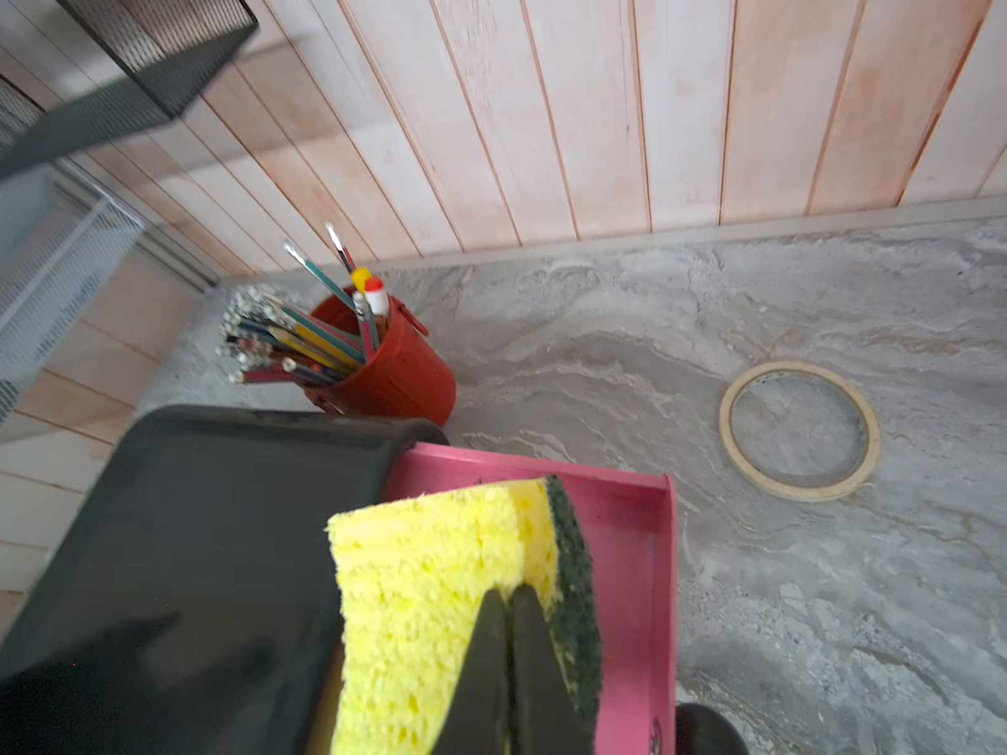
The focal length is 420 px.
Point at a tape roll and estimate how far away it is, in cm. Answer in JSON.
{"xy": [790, 491], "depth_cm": 27.1}
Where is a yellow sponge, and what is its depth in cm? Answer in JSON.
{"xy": [420, 554], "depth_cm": 9.7}
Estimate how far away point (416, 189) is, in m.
0.482
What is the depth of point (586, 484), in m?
0.181
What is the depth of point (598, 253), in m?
0.430
